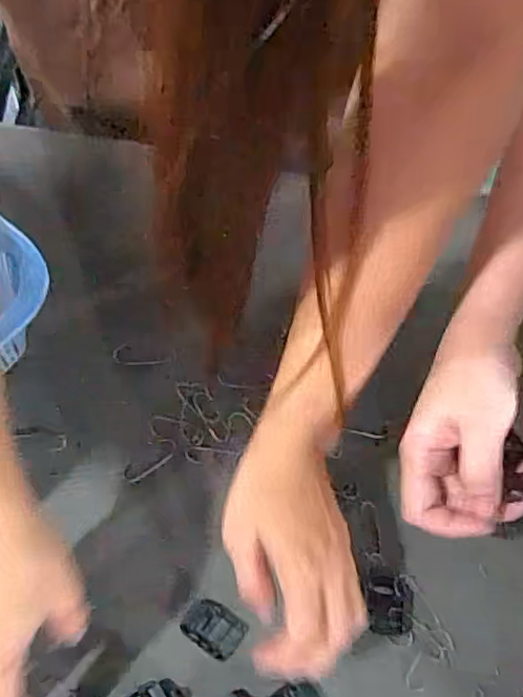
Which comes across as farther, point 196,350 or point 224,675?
point 196,350

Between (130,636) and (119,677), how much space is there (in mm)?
26

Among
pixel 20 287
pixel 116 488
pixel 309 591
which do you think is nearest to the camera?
pixel 309 591

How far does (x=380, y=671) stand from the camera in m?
0.374

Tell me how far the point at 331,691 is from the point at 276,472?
15.9 centimetres

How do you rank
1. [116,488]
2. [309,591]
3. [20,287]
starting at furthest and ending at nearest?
1. [116,488]
2. [20,287]
3. [309,591]

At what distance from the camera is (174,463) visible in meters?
0.422

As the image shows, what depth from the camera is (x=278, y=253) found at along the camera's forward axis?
1.405 ft

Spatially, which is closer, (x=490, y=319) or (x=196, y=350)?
(x=490, y=319)

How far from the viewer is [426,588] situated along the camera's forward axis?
396 mm

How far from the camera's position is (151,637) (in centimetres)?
36.9

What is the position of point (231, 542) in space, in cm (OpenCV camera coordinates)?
(-1.7, 11.1, 33.2)

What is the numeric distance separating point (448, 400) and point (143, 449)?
8.27 inches

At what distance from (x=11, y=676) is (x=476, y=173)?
340 millimetres

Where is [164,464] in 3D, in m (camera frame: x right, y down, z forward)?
(-0.069, 0.084, 0.421)

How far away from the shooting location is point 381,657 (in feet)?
1.240

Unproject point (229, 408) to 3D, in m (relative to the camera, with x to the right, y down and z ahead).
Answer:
(-0.024, 0.045, 0.432)

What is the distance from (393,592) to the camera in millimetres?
394

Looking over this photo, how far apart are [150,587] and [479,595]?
0.729 feet

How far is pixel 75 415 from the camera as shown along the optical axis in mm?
424

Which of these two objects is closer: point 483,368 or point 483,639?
point 483,368

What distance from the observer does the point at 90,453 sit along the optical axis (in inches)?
16.45

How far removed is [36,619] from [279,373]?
18.6cm
